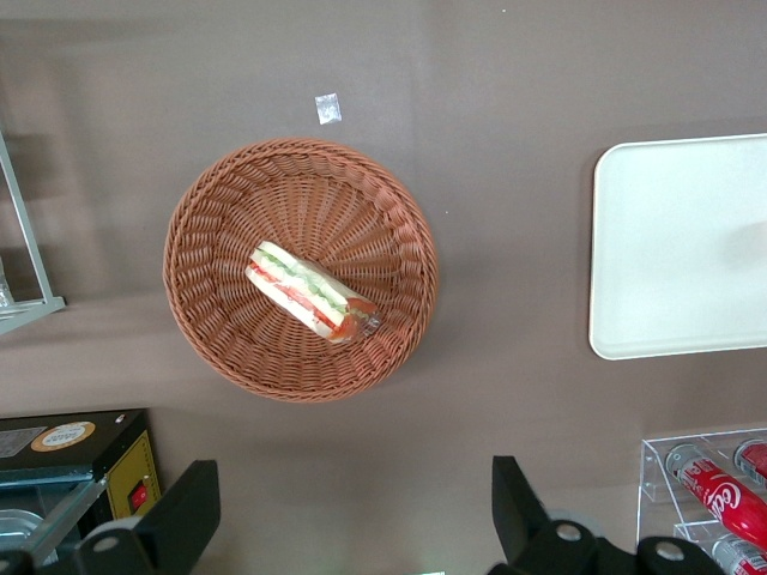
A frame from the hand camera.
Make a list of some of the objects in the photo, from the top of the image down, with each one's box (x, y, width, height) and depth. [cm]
1. small silver sticker: [315, 93, 27, 32]; 51.4 cm
2. white metal rack: [0, 131, 66, 203]; 54.3 cm
3. white tray: [590, 134, 177, 225]; 56.3 cm
4. brown wicker basket: [164, 139, 273, 263]; 52.4 cm
5. wrapped sandwich: [246, 241, 134, 102]; 46.9 cm
6. black and yellow machine: [0, 410, 161, 154]; 47.0 cm
7. clear plastic bin: [638, 428, 129, 125]; 65.4 cm
8. soda can: [665, 443, 102, 107]; 51.4 cm

